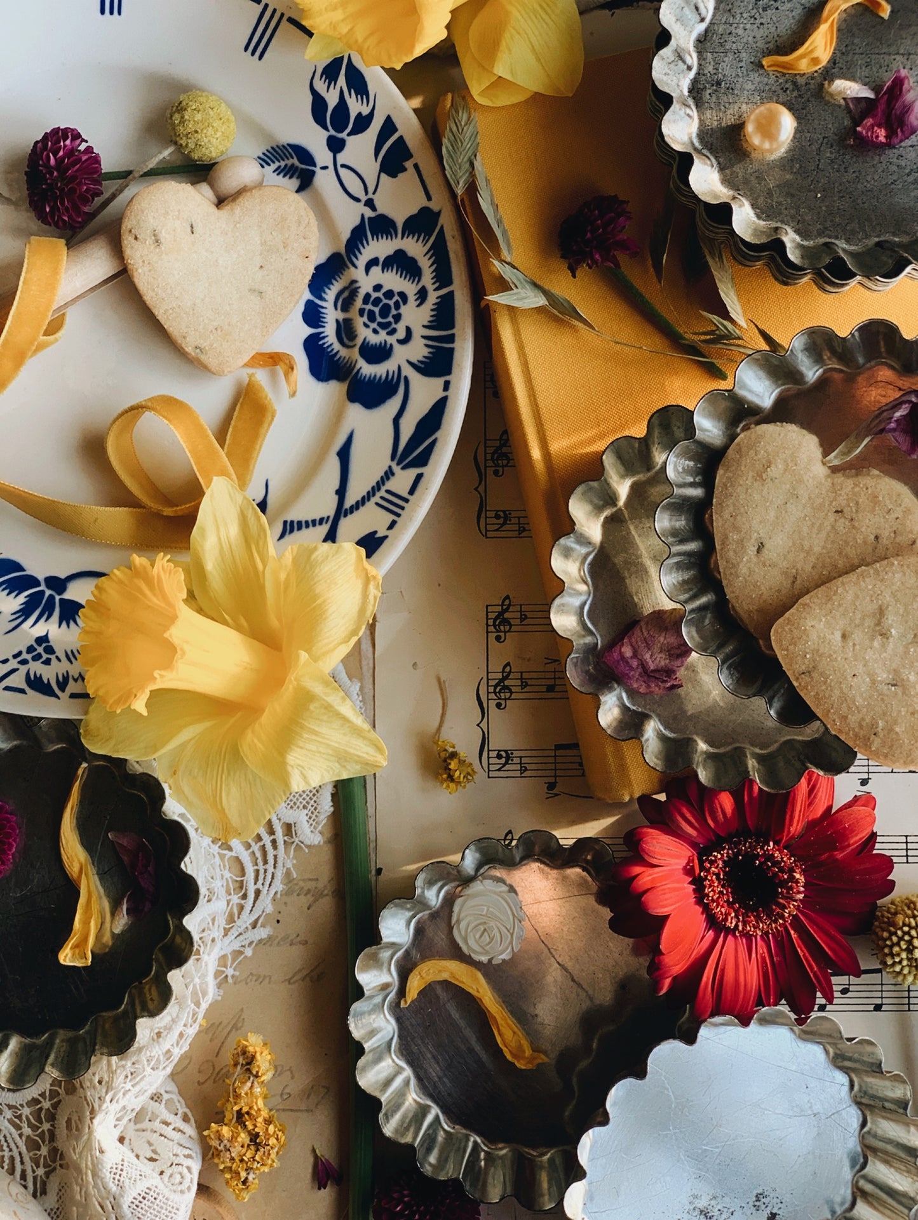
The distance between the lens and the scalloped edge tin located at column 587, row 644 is 39.1 centimetres.
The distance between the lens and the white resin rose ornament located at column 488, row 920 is 42.1 centimetres.
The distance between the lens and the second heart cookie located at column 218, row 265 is 39.2 centimetres.
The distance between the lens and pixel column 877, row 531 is 34.3 centimetres.
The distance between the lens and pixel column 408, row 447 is 40.8 centimetres.
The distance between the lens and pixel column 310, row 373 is 41.4 centimetres.
